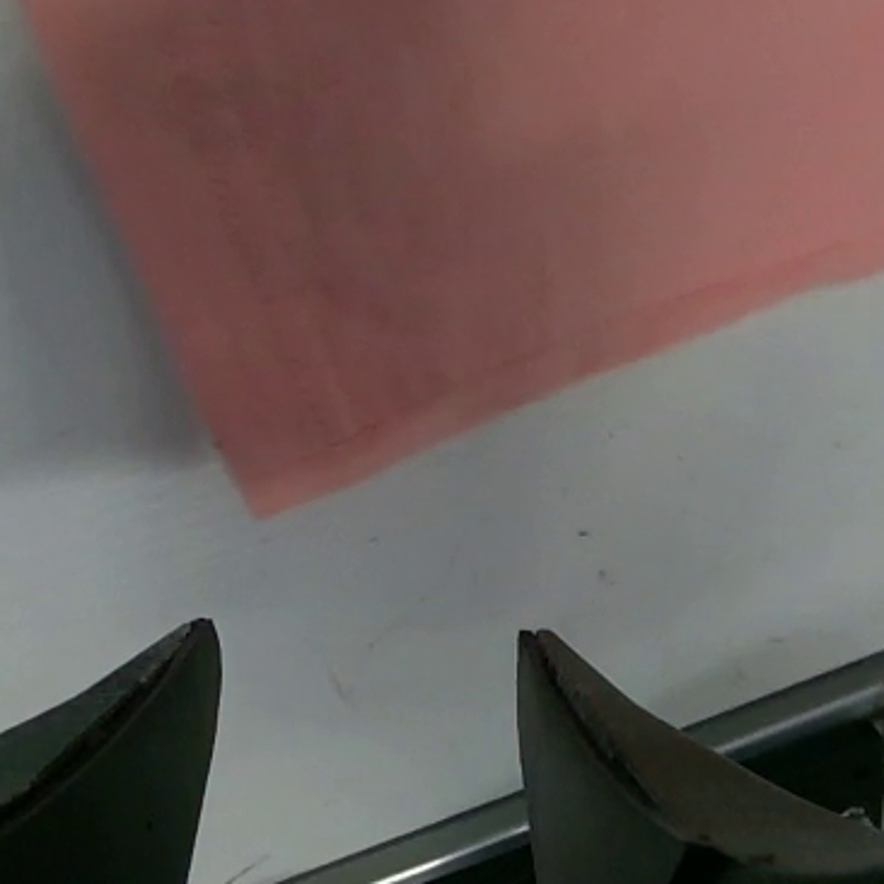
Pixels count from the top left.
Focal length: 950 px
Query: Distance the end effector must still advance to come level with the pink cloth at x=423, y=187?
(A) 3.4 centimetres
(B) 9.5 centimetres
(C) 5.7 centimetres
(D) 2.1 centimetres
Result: (C)
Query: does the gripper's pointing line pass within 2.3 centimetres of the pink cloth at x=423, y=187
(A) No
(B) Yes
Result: (A)
